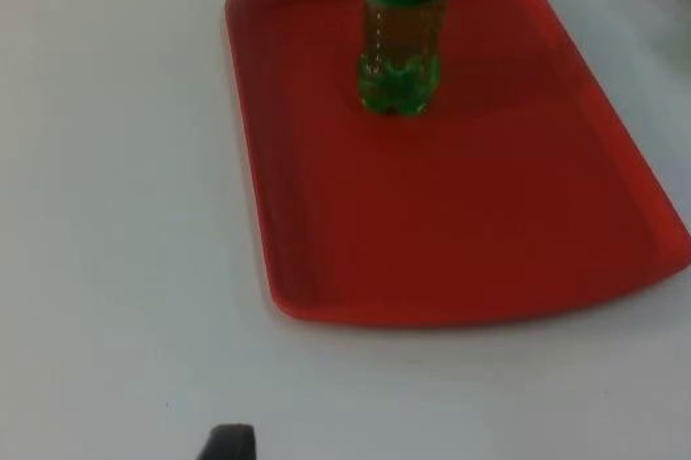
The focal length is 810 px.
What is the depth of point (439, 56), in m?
0.628
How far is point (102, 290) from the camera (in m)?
0.494
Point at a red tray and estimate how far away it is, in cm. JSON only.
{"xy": [483, 243], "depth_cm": 50.6}
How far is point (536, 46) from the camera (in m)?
0.631
